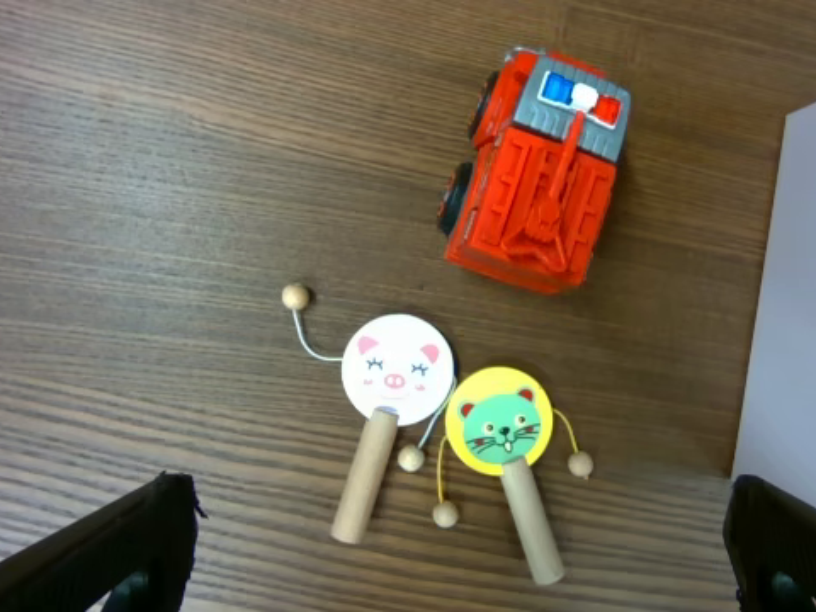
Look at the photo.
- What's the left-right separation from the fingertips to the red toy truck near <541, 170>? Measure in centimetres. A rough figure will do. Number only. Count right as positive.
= 3
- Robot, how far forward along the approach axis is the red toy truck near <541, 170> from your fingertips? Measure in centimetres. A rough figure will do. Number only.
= 13
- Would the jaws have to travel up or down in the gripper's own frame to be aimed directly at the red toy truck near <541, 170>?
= up
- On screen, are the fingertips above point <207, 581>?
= yes
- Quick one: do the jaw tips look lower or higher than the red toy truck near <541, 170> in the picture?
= lower
